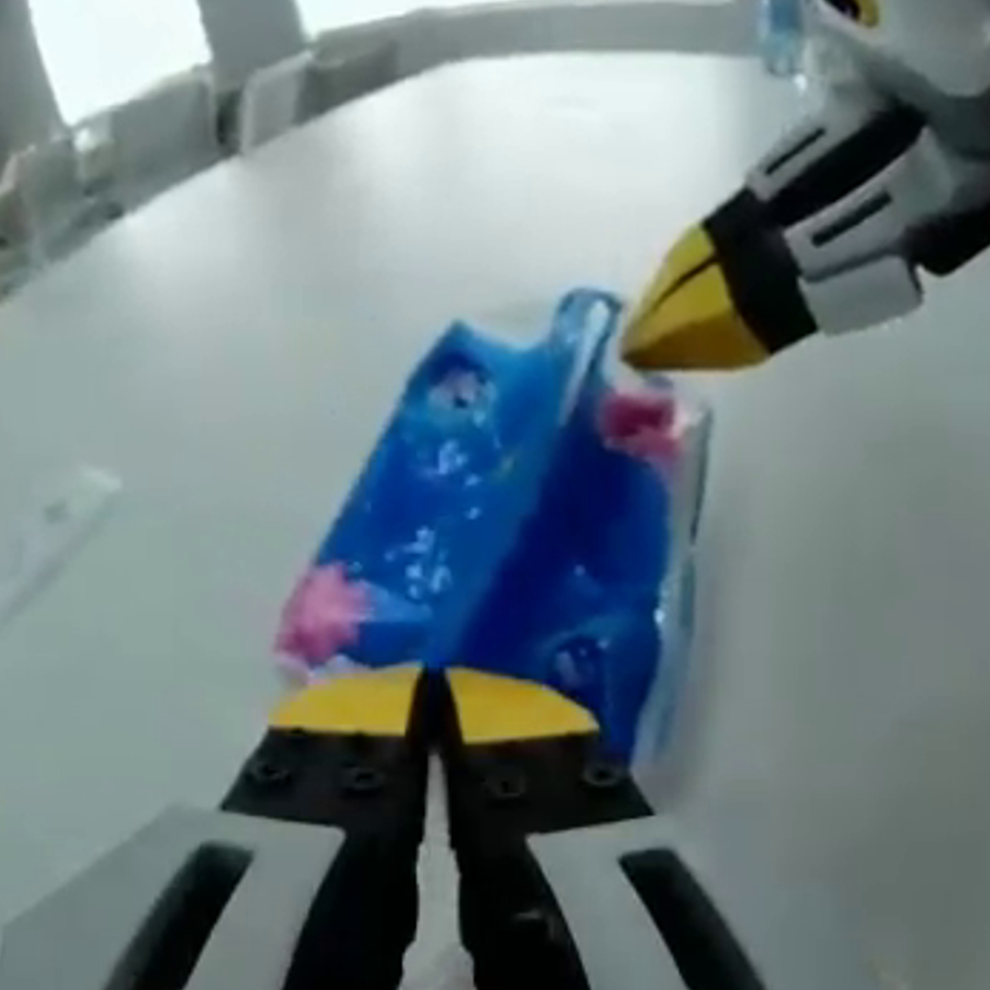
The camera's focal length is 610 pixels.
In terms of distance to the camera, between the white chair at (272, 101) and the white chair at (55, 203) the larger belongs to the white chair at (55, 203).
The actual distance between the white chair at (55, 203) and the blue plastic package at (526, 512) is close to 252.8 cm.
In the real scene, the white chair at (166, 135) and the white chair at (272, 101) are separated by 123.6 cm, point to point.
